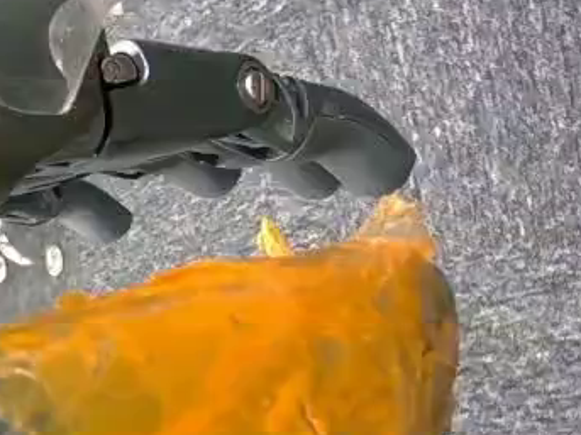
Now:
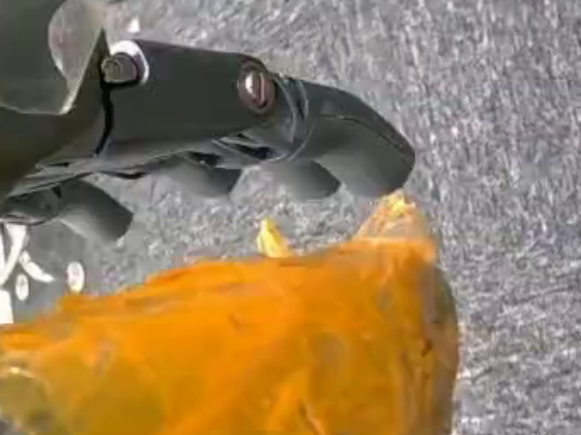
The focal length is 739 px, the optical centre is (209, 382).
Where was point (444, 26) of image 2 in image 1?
[430, 25]
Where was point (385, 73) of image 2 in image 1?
[370, 70]
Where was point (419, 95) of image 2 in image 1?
[402, 94]
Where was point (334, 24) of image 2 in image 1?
[320, 17]
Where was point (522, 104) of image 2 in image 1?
[504, 107]
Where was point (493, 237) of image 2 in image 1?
[472, 239]
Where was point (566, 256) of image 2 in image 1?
[543, 260]
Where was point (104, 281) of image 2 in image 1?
[83, 267]
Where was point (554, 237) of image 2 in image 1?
[532, 241]
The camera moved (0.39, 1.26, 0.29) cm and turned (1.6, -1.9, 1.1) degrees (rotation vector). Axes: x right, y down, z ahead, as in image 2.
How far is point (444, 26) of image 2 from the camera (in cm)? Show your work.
In image 1: (430, 25)
Lens distortion: small
With the camera's turn undone = (430, 25) rotated by (-1.6, 1.9, -1.1) degrees = (447, 42)
Parallax in y = 42 - 26 = 16 px
Pixels from centre = 42 - 382 = -340 px
Depth = (focal length * move down - pixels from centre * move ahead) / parallax = (739 * 1.26 - (-340) * 0.29) / 16 = (931.14 - (-98.6)) / 16 = 1029.74 / 16 = 64.4 cm
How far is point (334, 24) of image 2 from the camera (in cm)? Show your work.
In image 1: (320, 17)
Lens distortion: small
With the camera's turn undone = (320, 17) rotated by (-1.6, 1.9, -1.1) degrees = (337, 38)
Parallax in y = 38 - 24 = 14 px
Pixels from centre = 38 - 382 = -344 px
Depth = (focal length * move down - pixels from centre * move ahead) / parallax = (739 * 1.26 - (-344) * 0.29) / 14 = (931.14 - (-99.76)) / 14 = 1030.9 / 14 = 73.6 cm
